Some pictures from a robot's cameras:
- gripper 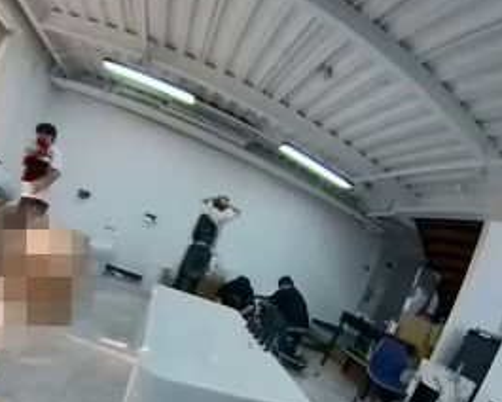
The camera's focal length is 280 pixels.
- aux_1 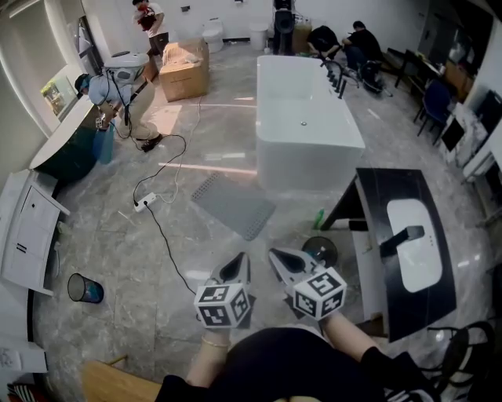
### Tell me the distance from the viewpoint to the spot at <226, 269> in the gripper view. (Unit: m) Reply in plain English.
Around 4.68 metres.

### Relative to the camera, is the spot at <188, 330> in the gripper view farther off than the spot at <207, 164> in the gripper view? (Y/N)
N.

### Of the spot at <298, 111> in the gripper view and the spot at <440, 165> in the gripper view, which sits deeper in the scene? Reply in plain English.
The spot at <298, 111> in the gripper view sits farther back.

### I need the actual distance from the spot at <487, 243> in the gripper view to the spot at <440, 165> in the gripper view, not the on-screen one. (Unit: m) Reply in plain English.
~1.20 metres

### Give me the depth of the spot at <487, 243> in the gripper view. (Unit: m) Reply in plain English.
That's 2.96 metres.

